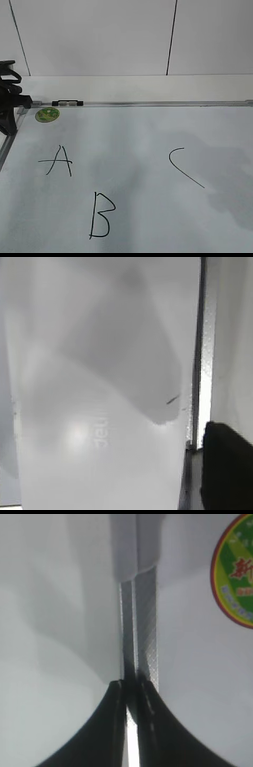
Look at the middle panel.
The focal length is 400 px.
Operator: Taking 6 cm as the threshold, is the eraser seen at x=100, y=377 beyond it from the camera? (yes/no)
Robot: Yes
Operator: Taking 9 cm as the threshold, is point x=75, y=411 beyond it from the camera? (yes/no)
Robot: Yes
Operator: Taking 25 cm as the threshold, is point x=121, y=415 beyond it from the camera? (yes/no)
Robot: No
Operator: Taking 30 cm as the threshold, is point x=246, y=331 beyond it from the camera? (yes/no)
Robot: No
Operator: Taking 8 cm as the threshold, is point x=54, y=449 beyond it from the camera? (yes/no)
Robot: Yes
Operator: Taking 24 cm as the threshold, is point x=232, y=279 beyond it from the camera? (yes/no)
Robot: No
